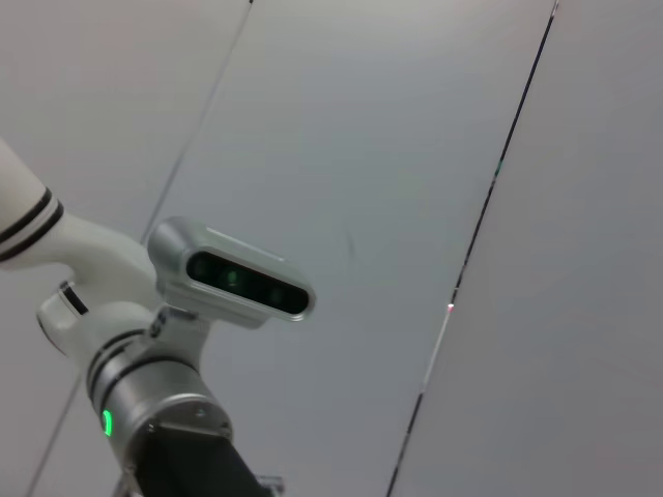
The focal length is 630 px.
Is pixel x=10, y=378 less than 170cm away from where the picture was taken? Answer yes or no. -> yes
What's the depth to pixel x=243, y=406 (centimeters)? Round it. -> 78cm
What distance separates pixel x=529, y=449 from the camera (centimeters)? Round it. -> 68cm
